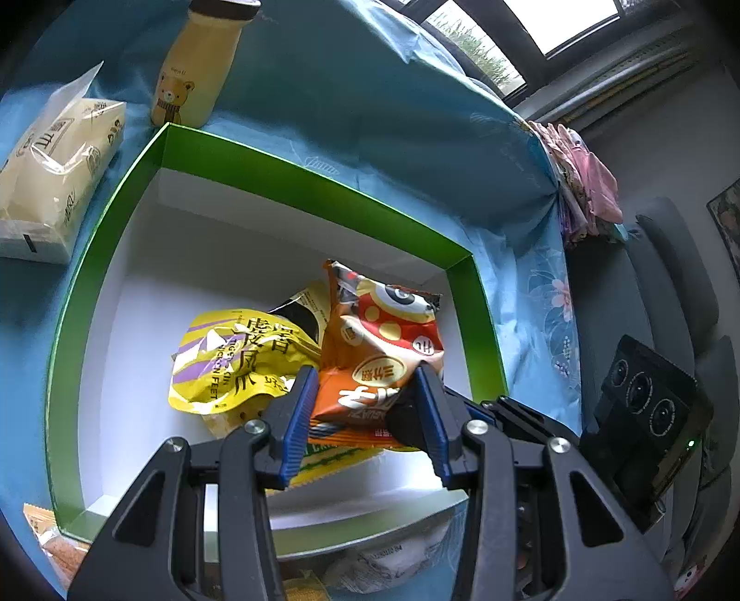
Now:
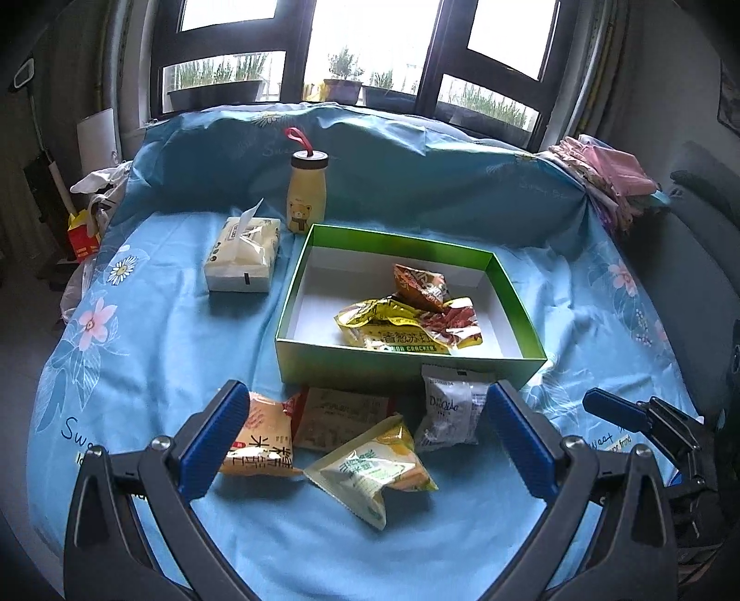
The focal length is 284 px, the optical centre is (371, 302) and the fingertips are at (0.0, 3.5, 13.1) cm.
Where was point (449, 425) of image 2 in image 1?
[385, 586]
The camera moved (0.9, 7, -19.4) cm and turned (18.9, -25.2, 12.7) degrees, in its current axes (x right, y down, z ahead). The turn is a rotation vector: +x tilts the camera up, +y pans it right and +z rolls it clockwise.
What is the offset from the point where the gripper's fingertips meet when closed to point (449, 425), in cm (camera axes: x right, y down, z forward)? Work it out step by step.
In image 1: (385, 586)
Lens distortion: too large to triangulate
Depth ~ 21.9 cm
Right of the camera ~ 6.6 cm
Down from the camera ~ 10.4 cm
From the fingertips = (right, down, depth) - fingertips = (6.6, 10.4, 21.9) - (0.0, 3.5, 13.1) = (6.6, 6.9, 8.8) cm
Between the fingers? no
